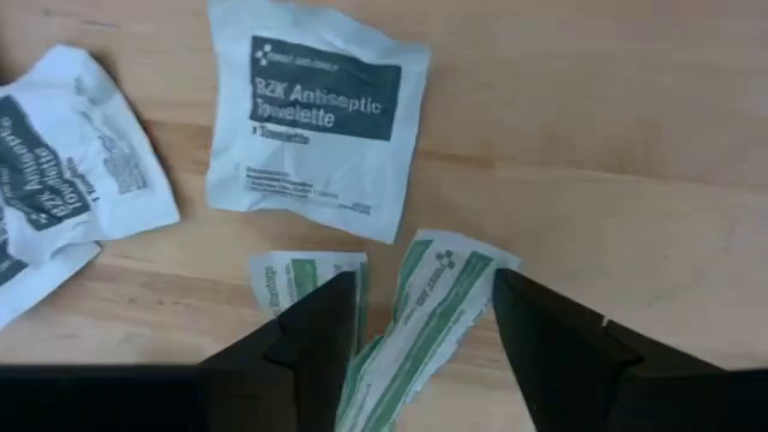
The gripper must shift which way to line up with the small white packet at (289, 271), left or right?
left

